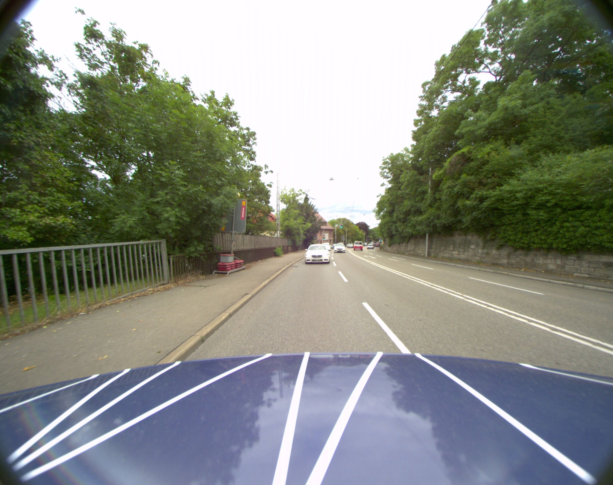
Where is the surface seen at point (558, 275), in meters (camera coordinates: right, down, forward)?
(11.74, 1.43, 10.07)

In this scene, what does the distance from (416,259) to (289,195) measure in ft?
57.3

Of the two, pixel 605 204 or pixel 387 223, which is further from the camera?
pixel 387 223

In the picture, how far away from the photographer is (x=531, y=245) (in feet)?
36.8

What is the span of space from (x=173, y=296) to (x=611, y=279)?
15582 millimetres

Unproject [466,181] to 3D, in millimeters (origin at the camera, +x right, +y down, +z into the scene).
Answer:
(10580, -4189, 14363)

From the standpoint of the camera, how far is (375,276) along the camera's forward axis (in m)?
10.2

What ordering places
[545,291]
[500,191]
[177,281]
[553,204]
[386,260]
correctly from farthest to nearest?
[386,260] > [500,191] > [553,204] > [545,291] > [177,281]

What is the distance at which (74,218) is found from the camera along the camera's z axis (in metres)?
5.63

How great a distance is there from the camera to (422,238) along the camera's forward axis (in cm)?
2503

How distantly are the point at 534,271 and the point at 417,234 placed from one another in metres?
13.9

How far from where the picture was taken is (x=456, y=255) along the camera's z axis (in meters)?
17.9

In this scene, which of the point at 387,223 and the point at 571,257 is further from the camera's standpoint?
the point at 387,223

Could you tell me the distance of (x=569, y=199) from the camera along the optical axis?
30.0 feet

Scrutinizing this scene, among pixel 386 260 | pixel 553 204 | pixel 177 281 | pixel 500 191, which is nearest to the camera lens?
pixel 177 281

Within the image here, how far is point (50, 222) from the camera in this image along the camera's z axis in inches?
209

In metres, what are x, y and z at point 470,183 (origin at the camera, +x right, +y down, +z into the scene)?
(10.76, -4.03, 14.24)

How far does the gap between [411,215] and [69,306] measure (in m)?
27.1

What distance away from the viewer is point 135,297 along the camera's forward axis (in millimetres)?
5563

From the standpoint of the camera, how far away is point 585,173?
8.75 meters

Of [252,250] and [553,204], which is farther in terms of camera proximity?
[252,250]

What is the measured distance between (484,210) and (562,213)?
145 inches

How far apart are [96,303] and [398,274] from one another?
1135 centimetres
